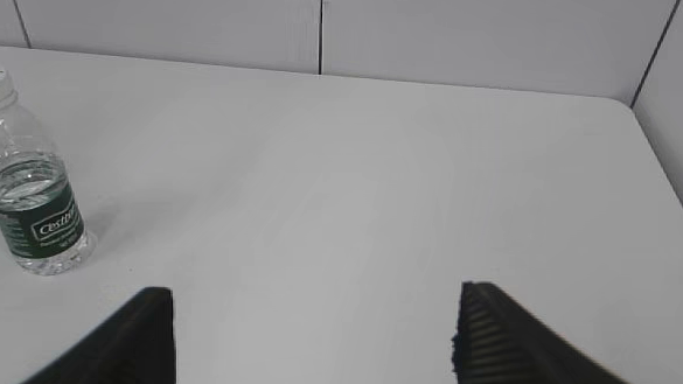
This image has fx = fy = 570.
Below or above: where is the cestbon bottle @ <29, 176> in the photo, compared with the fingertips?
In the photo, the cestbon bottle @ <29, 176> is above the fingertips.
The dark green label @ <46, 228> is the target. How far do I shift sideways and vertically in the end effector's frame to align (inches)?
It's 8.1 inches left and 4.9 inches down in the gripper's frame.
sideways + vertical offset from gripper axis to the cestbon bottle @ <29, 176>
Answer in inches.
To line the gripper up with the cestbon bottle @ <29, 176> in its own frame, it should move 8.1 inches left and 3.2 inches down.
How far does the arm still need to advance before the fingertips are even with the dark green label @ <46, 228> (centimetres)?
About 30.4 centimetres along the axis.
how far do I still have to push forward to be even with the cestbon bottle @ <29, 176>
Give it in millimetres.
That'd be 300 millimetres.
